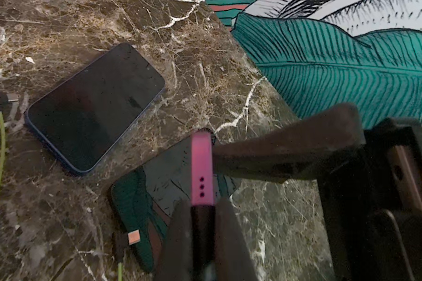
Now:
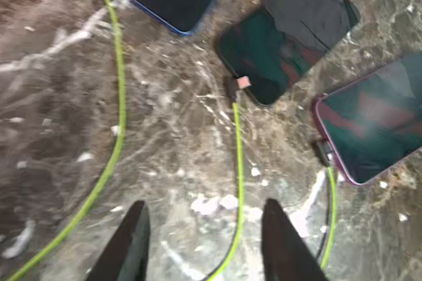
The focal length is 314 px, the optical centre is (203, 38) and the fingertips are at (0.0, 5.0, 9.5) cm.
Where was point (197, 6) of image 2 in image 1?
[99, 145]
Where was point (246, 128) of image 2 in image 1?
out of view
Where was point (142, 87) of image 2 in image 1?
[13, 233]
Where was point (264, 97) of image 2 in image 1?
[148, 261]
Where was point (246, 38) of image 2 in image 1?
[142, 187]
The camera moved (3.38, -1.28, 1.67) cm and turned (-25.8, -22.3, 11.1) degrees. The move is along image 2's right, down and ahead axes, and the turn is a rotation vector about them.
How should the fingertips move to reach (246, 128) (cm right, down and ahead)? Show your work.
Match in image 1: out of view, so can't triangulate
Depth by eye ≈ 25.8 cm
Right of the camera ≈ 3.6 cm
Down from the camera ≈ 6.9 cm
From the fingertips = (right, down, depth) - fingertips = (3.6, 6.9, 25.8) - (0.0, 5.0, 9.5) = (3.6, 1.9, 16.3) cm
Is that point where the fingertips would close? no
